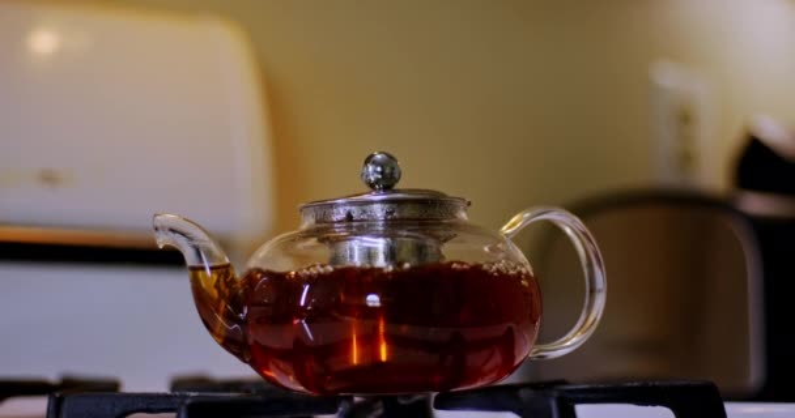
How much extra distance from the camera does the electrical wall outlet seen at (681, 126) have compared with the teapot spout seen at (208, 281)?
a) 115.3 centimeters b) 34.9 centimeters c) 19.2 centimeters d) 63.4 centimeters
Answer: d)
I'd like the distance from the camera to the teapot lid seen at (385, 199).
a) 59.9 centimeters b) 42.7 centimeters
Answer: a)
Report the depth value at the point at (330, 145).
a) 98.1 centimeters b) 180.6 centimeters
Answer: a)
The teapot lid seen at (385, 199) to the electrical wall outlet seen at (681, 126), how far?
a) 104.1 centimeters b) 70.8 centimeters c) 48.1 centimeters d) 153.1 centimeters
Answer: b)
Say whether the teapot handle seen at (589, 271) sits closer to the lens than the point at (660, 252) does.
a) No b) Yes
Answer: b)
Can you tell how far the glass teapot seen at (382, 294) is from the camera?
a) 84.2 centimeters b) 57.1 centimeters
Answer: b)
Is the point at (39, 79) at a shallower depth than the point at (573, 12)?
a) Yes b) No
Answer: a)
